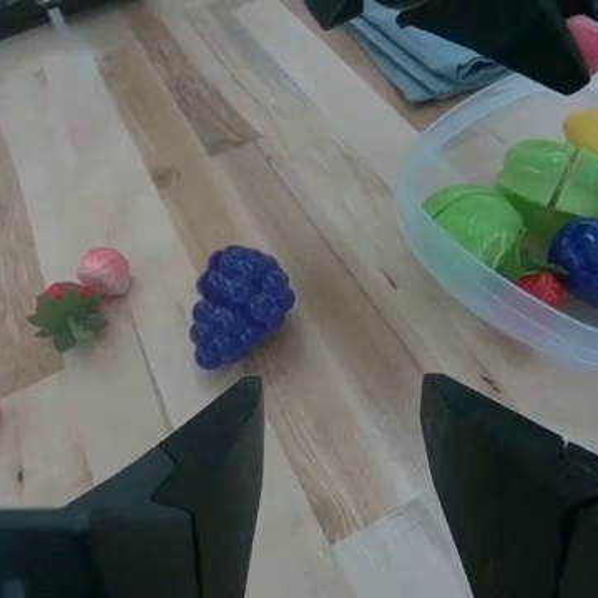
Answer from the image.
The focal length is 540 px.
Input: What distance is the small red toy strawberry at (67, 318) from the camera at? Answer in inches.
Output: 11.3
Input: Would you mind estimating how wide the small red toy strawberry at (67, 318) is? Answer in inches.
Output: 1.4
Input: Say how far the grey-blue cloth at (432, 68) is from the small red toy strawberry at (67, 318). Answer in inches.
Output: 11.6
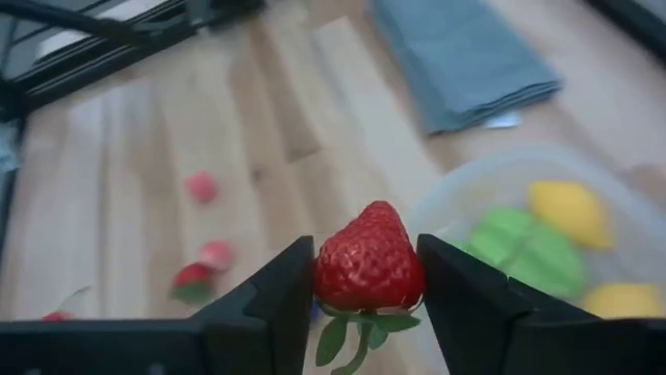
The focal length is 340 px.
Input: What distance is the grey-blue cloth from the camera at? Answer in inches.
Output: 13.4
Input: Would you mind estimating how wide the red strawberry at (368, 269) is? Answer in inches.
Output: 1.1
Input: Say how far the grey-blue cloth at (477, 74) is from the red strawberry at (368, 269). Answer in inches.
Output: 12.5
